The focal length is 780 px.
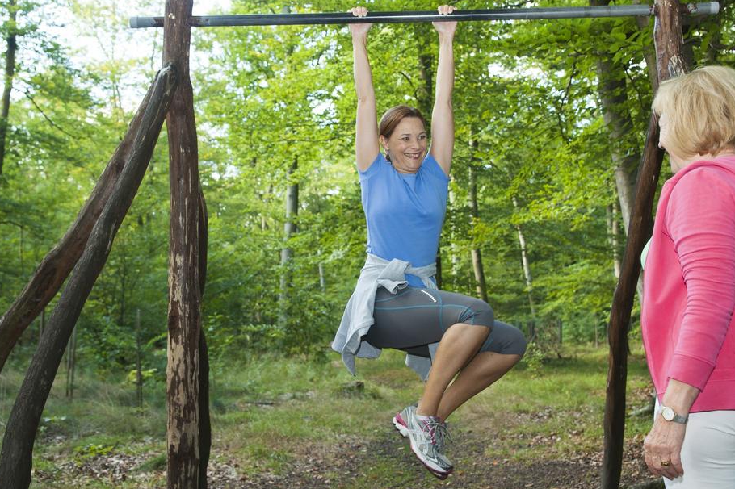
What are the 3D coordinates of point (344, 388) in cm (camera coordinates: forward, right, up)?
(1273, -37, -234)

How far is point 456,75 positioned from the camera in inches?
447

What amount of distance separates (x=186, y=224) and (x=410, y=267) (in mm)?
1064

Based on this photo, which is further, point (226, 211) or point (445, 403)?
point (226, 211)

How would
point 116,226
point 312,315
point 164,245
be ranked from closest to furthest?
1. point 116,226
2. point 164,245
3. point 312,315

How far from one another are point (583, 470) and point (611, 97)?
3766mm

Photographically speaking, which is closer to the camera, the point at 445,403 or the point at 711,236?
the point at 711,236

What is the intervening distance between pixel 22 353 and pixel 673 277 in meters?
13.9

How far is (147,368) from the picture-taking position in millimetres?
11942

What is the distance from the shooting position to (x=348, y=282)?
24167mm

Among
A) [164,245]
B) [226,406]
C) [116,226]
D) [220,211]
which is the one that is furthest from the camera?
[220,211]

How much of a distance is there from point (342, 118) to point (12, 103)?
35.2 feet

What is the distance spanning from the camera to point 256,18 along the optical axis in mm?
3735

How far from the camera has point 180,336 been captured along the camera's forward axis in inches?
138

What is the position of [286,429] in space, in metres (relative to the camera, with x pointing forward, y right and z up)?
(9.09, -0.94, -2.14)

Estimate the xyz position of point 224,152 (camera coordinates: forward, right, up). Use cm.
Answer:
(2253, -413, 268)

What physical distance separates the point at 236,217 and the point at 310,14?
2125cm

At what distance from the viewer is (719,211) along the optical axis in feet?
6.07

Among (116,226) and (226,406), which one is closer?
(116,226)

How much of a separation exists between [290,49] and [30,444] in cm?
1504

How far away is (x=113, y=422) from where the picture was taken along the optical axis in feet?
29.2

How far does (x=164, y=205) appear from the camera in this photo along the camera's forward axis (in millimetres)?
17931

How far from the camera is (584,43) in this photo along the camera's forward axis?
6.77m
